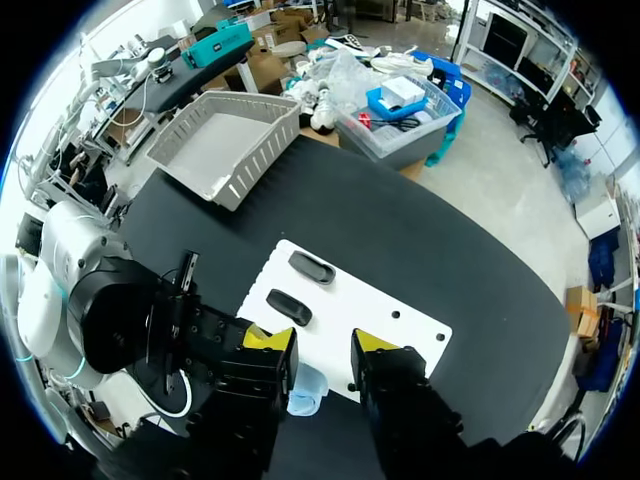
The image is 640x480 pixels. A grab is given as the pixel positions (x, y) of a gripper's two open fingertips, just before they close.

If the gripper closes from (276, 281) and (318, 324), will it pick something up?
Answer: Yes

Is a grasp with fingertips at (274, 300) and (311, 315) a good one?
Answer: No

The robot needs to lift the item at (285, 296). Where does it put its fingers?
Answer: [[283, 321], [301, 291]]

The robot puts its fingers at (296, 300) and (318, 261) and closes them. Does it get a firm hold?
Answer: No

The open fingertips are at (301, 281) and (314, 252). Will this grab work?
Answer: Yes

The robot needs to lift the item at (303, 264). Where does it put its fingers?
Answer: [[304, 285], [321, 255]]

